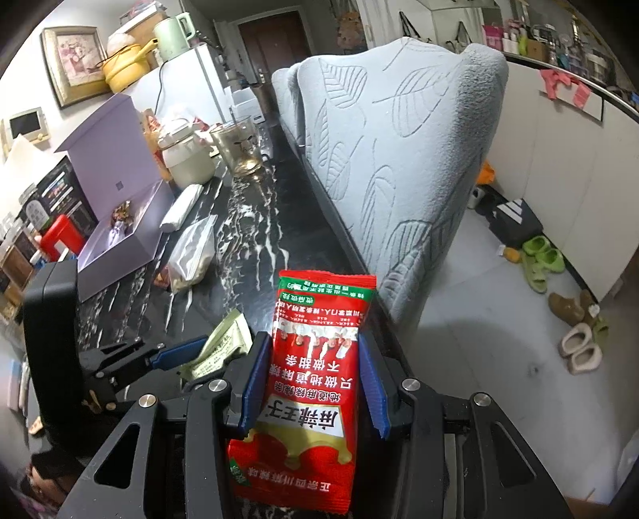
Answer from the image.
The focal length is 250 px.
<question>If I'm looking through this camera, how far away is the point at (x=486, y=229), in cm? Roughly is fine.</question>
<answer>116 centimetres</answer>
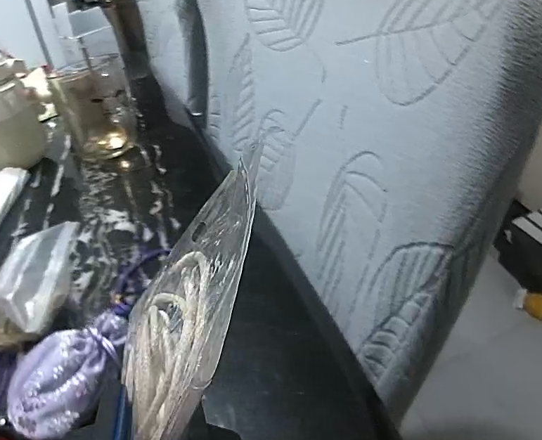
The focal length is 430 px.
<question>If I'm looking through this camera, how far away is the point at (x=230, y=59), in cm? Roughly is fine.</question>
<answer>47 centimetres</answer>
